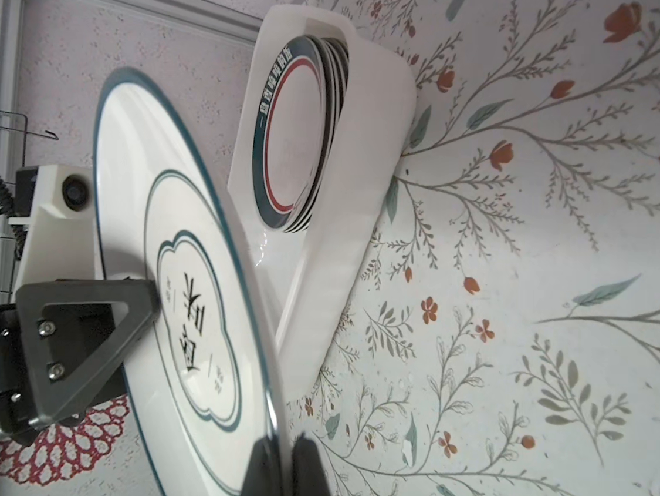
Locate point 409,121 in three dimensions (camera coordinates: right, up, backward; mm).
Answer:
(56, 87, -296)

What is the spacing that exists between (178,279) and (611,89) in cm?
20.7

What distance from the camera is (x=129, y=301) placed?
0.576 ft

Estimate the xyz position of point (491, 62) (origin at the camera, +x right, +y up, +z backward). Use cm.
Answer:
(9.6, 10.6, -24.8)

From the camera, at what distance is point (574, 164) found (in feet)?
0.671

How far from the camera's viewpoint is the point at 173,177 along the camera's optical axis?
127 millimetres

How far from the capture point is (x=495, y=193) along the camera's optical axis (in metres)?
0.241

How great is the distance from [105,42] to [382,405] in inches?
23.67

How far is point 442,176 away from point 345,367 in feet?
0.598

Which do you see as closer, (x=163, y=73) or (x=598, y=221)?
(x=598, y=221)

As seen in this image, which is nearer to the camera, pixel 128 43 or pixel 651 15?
pixel 651 15

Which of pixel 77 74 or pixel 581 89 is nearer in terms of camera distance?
pixel 581 89

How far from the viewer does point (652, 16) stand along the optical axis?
0.592 ft

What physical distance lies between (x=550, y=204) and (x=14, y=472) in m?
0.731

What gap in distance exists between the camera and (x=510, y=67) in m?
0.237

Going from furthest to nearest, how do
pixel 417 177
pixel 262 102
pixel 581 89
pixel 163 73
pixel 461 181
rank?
pixel 163 73 → pixel 262 102 → pixel 417 177 → pixel 461 181 → pixel 581 89

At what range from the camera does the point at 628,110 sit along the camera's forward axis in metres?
0.186

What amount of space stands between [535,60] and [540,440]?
18.6 cm

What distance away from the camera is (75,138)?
21.25 inches

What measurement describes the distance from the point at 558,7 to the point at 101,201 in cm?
25.0

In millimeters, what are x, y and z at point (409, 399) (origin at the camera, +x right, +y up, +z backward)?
(55, -101, -293)

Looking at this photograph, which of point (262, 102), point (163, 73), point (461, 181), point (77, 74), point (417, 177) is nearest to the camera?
point (461, 181)

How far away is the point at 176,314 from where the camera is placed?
0.161m
